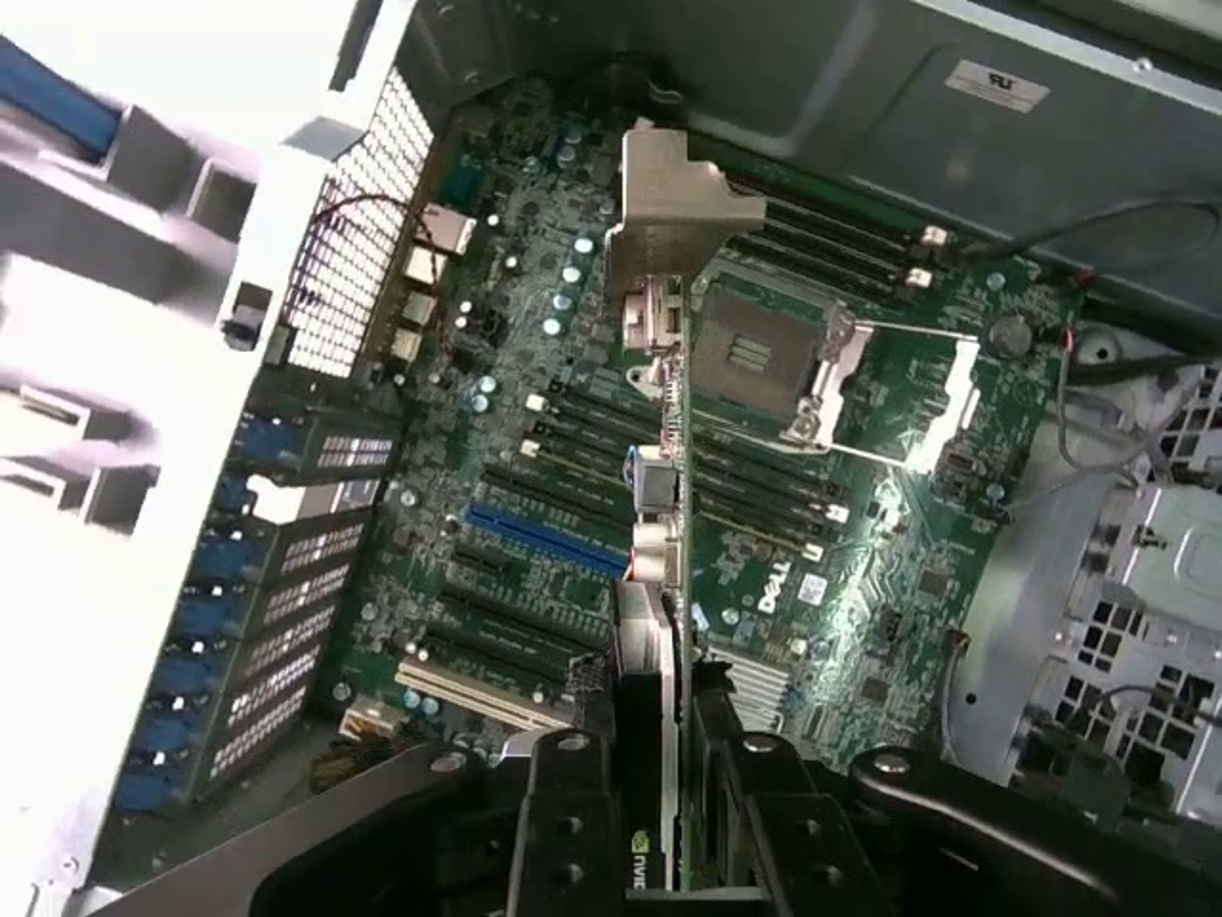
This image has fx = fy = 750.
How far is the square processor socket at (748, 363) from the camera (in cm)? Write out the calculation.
Physical size ~ 4.6 cm
Opposite edges: (735, 402), (768, 310)
Size in pixels = sqrt((768 - 735)**2 + (402 - 310)**2) = 98 px
Distance = focal length * physical size / size in pixels = 750 * 4.6 / 98 = 35.2 cm
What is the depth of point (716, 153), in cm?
35.4
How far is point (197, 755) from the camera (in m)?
0.255
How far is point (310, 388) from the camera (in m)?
0.285
